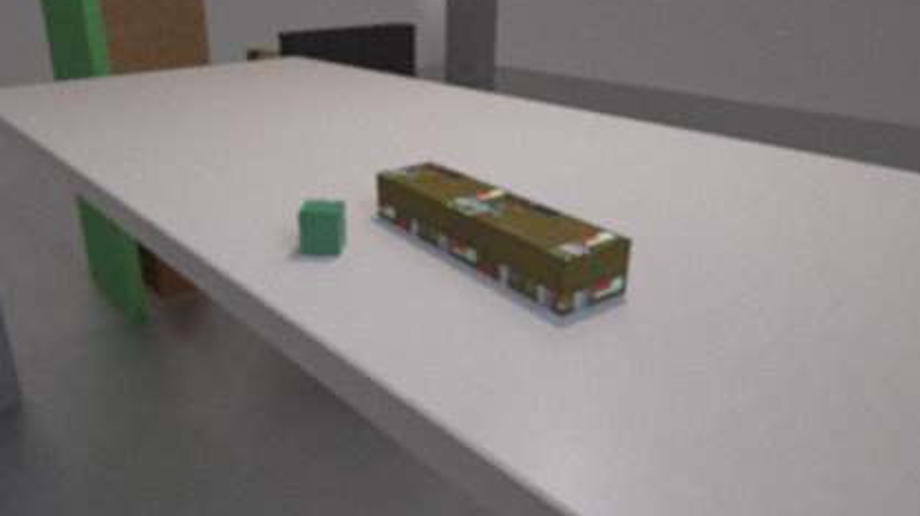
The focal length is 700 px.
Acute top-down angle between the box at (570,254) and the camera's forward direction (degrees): 38
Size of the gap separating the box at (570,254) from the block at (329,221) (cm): 4.7
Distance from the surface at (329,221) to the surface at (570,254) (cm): 16.3
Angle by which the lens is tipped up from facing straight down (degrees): 66
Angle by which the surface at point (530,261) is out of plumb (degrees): 0
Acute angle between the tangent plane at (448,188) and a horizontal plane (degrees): 0
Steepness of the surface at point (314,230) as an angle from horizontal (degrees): 90
